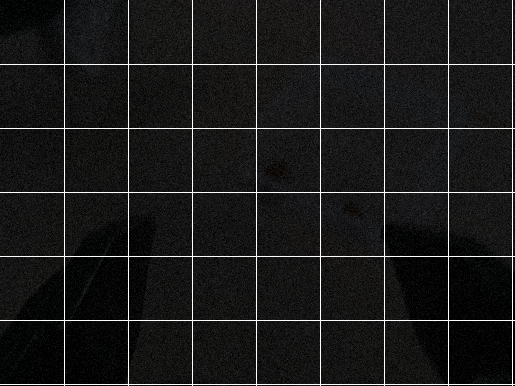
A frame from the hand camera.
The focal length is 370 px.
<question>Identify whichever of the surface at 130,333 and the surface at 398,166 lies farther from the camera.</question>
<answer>The surface at 398,166</answer>
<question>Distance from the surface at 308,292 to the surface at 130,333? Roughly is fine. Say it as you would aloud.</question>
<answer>One hundred twenty-five millimetres</answer>
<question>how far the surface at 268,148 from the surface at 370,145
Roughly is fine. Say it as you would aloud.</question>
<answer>Seventy-eight millimetres</answer>
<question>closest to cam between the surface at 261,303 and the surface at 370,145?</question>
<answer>The surface at 261,303</answer>
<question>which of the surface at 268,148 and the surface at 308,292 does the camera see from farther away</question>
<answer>The surface at 268,148</answer>
